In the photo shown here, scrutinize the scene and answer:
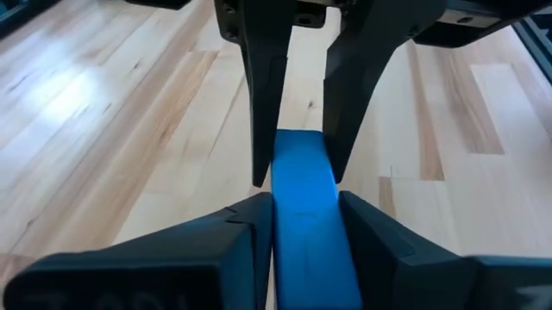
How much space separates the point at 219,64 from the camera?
32.9 centimetres

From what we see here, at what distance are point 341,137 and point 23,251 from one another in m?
0.237

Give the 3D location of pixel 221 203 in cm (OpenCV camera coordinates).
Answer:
(-4.2, 3.4, 20.5)

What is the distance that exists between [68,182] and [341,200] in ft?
0.805

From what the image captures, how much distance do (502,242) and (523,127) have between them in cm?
10.7

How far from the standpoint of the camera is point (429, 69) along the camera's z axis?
27.5 centimetres

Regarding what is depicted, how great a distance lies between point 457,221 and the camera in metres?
0.174

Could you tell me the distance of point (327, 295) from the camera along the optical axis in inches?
2.96

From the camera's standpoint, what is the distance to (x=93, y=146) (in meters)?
0.263

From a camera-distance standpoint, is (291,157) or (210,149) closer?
(291,157)

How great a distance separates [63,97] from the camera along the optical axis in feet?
1.070

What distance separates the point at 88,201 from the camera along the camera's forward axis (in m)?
0.221

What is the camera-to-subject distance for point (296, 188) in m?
0.103

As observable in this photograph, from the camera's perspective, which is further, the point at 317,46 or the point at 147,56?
the point at 147,56

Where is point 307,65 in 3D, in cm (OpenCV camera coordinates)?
(3.1, -10.2, 30.7)

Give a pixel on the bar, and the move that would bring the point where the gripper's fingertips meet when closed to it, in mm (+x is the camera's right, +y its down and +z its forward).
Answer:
[310, 216], offset (0, 1, -15)

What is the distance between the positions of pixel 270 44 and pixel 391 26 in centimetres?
4.7

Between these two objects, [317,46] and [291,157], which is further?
[317,46]
